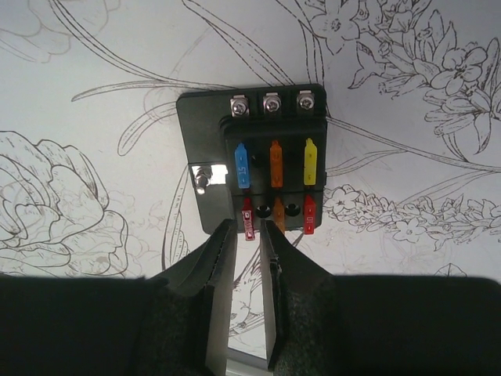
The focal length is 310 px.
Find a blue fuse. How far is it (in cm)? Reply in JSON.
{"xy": [240, 152], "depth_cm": 13.8}
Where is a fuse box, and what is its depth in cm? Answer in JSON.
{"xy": [254, 141], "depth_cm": 13.9}
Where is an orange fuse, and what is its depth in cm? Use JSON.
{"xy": [275, 150], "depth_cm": 13.7}
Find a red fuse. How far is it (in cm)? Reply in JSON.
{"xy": [310, 207], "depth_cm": 15.4}
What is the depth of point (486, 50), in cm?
13.4
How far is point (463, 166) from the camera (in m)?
0.167
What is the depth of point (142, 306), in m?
0.037
